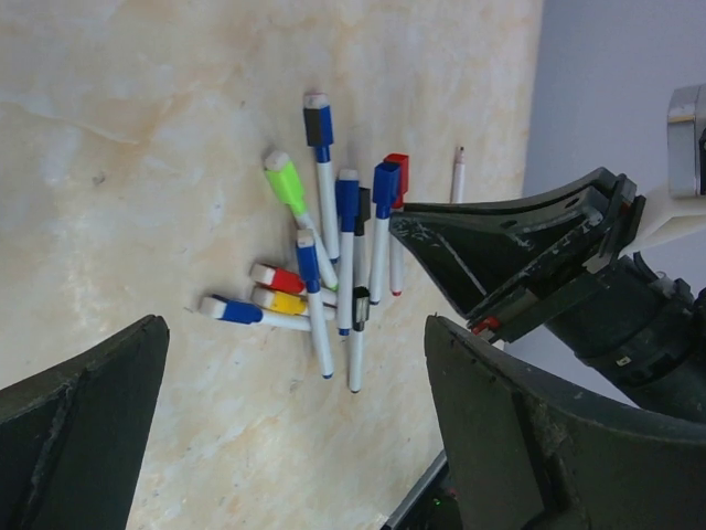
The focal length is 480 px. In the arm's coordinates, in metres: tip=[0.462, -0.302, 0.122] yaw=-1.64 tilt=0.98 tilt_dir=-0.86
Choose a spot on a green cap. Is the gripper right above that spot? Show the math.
Green cap: at (280, 168)
Spot straight below the gripper: (128, 269)
Offset right in the image ≈ 0.088 m
Offset up in the image ≈ 0.043 m
Image right, in the arm's axes = (cos(yaw), sin(yaw)) = (cos(-1.64), sin(-1.64)) = (-0.069, -0.998)
Image up, in the arm's axes = (-sin(yaw), cos(yaw)) = (0.998, -0.069)
Move = offset right × image right + offset up × image up = 0.088 × (-0.069, -0.998) + 0.043 × (0.998, -0.069) = (0.037, -0.091) m
New position = tip + move = (0.462, -0.302) + (0.037, -0.091) = (0.499, -0.393) m
Length of the move = √(0.037² + (-0.091)²) = 0.098 m
Lined up (within 0.02 m)? 0.098 ≥ 0.02, so no
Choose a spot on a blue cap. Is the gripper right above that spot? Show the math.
Blue cap: at (387, 170)
Spot straight below the gripper: (128, 269)
Offset right in the image ≈ 0.146 m
Offset up in the image ≈ 0.041 m
Image right, in the arm's axes = (cos(yaw), sin(yaw)) = (cos(-1.64), sin(-1.64)) = (-0.069, -0.998)
Image up, in the arm's axes = (-sin(yaw), cos(yaw)) = (0.998, -0.069)
Move = offset right × image right + offset up × image up = 0.146 × (-0.069, -0.998) + 0.041 × (0.998, -0.069) = (0.031, -0.149) m
New position = tip + move = (0.462, -0.302) + (0.031, -0.149) = (0.493, -0.451) m
Length of the move = √(0.031² + (-0.149)²) = 0.152 m
Lined up (within 0.02 m)? 0.152 ≥ 0.02, so no
